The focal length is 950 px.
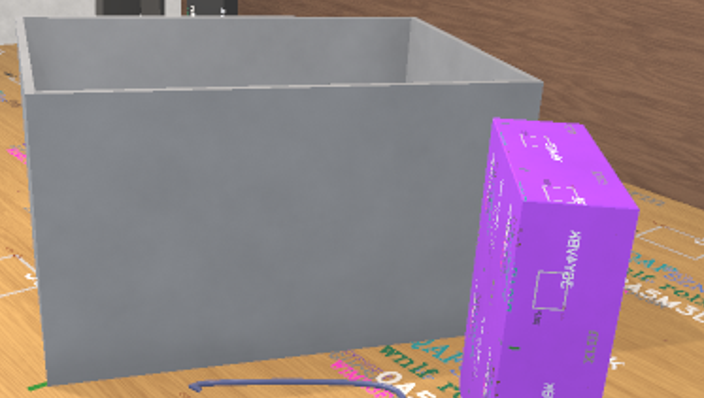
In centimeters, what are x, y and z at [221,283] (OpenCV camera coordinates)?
(-9.8, 6.4, 70.9)

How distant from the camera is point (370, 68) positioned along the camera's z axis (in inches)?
37.91

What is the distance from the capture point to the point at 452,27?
54.32 inches

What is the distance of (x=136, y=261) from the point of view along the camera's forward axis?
680 millimetres

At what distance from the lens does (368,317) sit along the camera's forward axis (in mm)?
764

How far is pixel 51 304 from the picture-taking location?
0.670 meters

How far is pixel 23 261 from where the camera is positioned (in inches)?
34.85

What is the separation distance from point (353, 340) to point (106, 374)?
7.71 inches

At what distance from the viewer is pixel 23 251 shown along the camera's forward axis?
904mm

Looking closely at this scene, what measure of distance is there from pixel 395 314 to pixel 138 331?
0.677 feet

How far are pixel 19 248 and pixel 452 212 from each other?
430mm

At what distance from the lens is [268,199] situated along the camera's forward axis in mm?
697

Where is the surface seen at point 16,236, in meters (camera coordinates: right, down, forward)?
(-0.331, 0.038, 0.936)
